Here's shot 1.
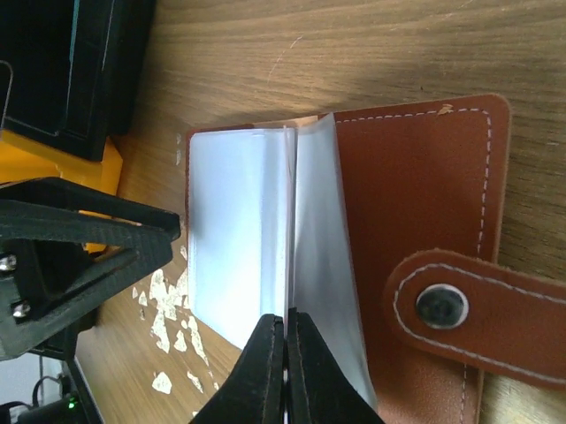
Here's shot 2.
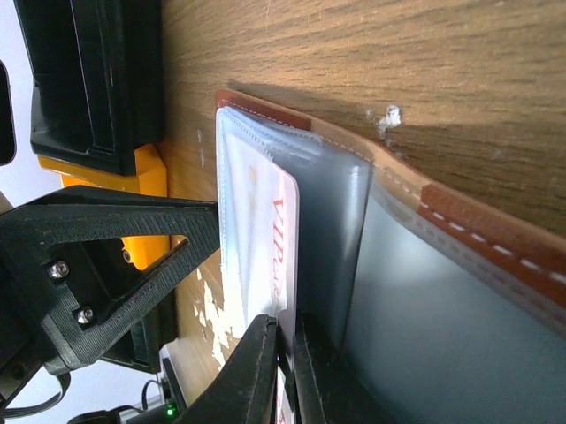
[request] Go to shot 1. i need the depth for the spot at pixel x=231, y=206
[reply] Relative to the camera, the spot at pixel x=231, y=206 sits at a depth of 15.5 centimeters.
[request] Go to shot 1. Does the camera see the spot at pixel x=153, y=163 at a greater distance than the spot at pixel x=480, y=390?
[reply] Yep.
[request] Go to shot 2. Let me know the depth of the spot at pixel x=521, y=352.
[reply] Along the camera's viewing axis, the spot at pixel x=521, y=352 is 4.8 centimeters out.
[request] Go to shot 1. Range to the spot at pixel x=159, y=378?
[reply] The z-distance from the camera to the spot at pixel x=159, y=378 is 25.6 centimeters.
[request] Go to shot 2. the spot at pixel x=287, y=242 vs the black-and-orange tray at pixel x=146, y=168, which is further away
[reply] Comparing the spot at pixel x=287, y=242 with the black-and-orange tray at pixel x=146, y=168, the object at greater depth is the black-and-orange tray at pixel x=146, y=168.
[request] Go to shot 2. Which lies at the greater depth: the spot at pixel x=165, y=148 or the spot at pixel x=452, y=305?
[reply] In terms of distance to the camera, between the spot at pixel x=165, y=148 and the spot at pixel x=452, y=305 the larger belongs to the spot at pixel x=165, y=148.
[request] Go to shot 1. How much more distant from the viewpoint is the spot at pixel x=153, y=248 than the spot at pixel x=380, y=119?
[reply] From the viewpoint, the spot at pixel x=153, y=248 is farther than the spot at pixel x=380, y=119 by approximately 5.3 centimeters.
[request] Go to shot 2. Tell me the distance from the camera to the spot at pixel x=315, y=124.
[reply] From where the picture was taken, the spot at pixel x=315, y=124 is about 8.4 centimeters away.
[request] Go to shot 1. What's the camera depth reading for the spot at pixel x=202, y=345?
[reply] The estimated depth of the spot at pixel x=202, y=345 from the camera is 20.4 centimeters.
